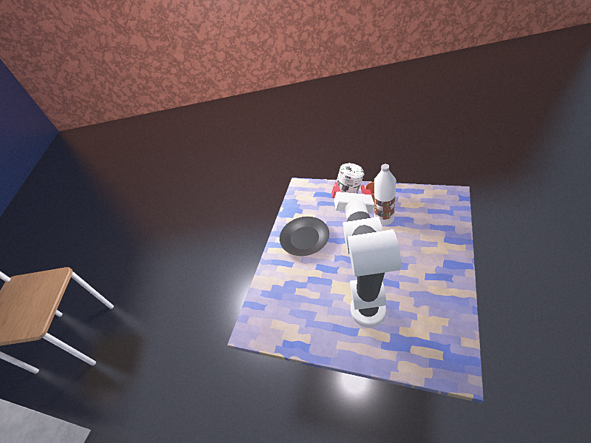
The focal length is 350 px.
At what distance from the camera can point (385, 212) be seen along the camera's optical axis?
151.1cm

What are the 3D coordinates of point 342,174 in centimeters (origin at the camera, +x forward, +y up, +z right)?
(121.7, 16.6, 16.4)

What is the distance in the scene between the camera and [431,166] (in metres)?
2.719

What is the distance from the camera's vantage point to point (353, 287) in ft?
3.882

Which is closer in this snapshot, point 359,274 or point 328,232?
point 359,274

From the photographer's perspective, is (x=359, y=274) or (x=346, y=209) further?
(x=346, y=209)

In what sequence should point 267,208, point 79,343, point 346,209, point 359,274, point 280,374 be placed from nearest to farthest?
point 359,274, point 346,209, point 280,374, point 79,343, point 267,208

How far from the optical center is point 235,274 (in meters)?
2.366

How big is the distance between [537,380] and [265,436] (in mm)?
1330

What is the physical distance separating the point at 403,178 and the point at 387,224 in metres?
1.239

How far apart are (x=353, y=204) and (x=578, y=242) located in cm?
178.8

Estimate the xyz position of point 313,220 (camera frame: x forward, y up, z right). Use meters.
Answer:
(1.648, 0.007, 0.089)

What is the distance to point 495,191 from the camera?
2.438m

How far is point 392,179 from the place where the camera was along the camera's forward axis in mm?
1398

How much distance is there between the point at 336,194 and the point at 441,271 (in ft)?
1.838

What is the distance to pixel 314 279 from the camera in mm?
1454

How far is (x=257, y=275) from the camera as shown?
1.517m
